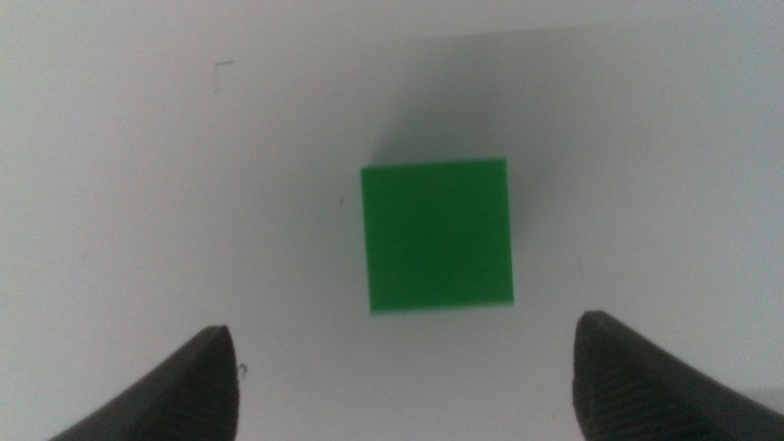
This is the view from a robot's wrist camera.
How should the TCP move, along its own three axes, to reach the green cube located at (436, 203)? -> Looks like 0.010 m right, 0.010 m up and 0.067 m forward.
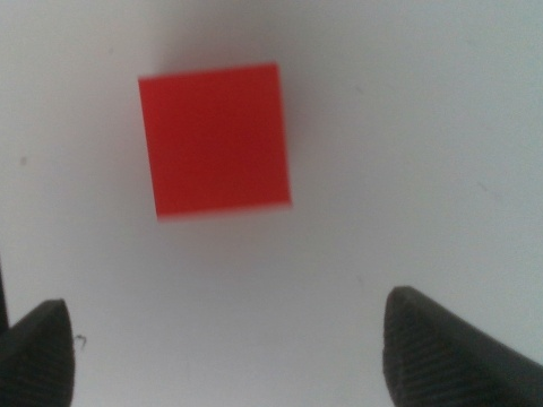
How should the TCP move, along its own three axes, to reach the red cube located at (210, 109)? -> Looks like 0.006 m left, 0.037 m up and 0.071 m forward.
